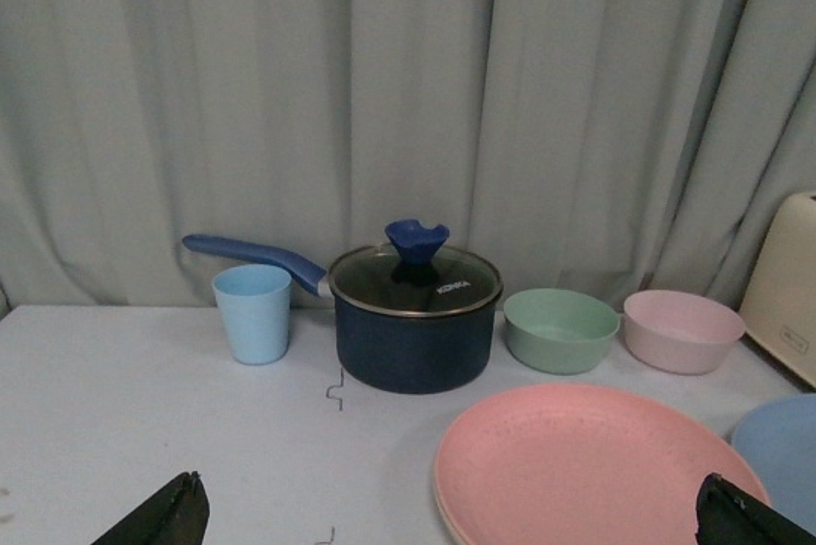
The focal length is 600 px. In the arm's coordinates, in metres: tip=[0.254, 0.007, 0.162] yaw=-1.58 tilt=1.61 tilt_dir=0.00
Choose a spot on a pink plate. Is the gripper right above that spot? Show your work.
Pink plate: pixel (588, 492)
Where the gripper would land: below the image
Offset right in the image ≈ 0.152 m
Offset up in the image ≈ 0.267 m
Image right, in the arm's axes = (cos(yaw), sin(yaw)) = (cos(-1.58), sin(-1.58)) = (-0.009, -1.000)
Image up, in the arm's axes = (-sin(yaw), cos(yaw)) = (1.000, -0.009)
Move = offset right * image right + offset up * image up = 0.152 * (-0.009, -1.000) + 0.267 * (1.000, -0.009) = (0.266, -0.154) m
New position = tip + move = (0.254, 0.007) + (0.266, -0.154) = (0.520, -0.147) m
Distance to move = sqrt(0.266^2 + (-0.154)^2) = 0.307 m
Lined up (within 0.02 m)? 0.307 >= 0.02, so no
